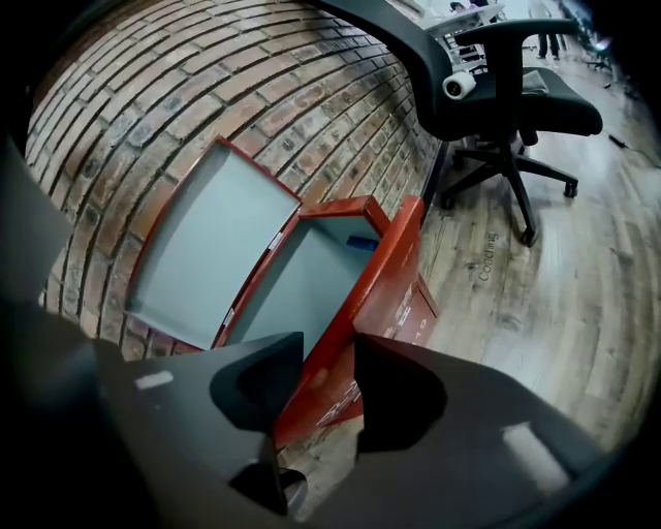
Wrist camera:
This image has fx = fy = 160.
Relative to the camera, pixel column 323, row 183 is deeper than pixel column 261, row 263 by 8.9 centimeters.
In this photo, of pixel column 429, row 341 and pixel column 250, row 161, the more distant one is pixel column 429, row 341.
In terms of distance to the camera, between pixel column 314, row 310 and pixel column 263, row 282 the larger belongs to pixel column 314, row 310.
